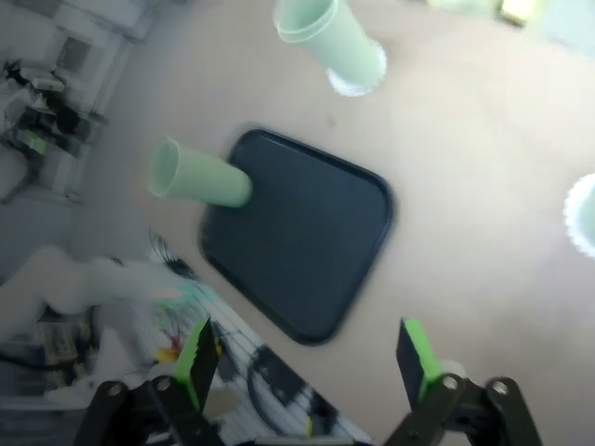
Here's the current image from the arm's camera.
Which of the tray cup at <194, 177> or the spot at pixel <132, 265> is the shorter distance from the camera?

The tray cup at <194, 177> is closest.

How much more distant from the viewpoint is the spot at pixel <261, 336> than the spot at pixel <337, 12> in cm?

Close to 21.1 cm.

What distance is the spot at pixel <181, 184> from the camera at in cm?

About 46.1 cm.

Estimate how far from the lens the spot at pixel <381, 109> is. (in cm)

It's about 44.7 cm away.

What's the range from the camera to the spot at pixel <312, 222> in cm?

The spot at pixel <312, 222> sits about 49.6 cm away.

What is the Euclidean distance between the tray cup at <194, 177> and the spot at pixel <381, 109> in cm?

Approximately 28.6 cm.

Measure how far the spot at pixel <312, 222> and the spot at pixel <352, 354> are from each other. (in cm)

They're about 19.7 cm apart.

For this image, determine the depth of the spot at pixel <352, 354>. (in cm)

About 43.6 cm from the camera.

